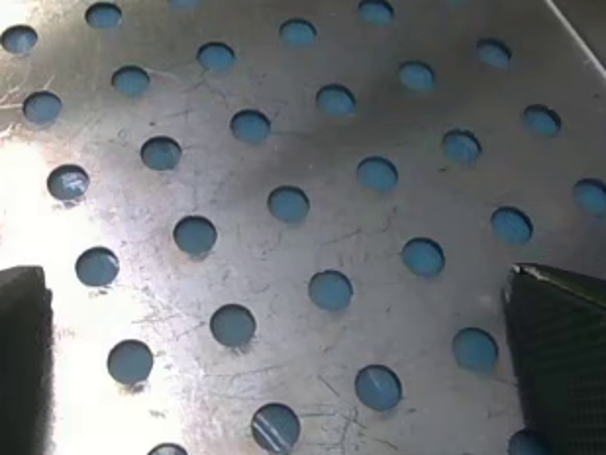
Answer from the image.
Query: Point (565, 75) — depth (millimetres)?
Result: 137
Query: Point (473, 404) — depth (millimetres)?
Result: 107
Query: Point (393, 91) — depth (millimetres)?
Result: 131
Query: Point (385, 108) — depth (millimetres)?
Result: 129
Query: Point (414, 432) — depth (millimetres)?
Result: 104
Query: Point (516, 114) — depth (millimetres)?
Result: 132
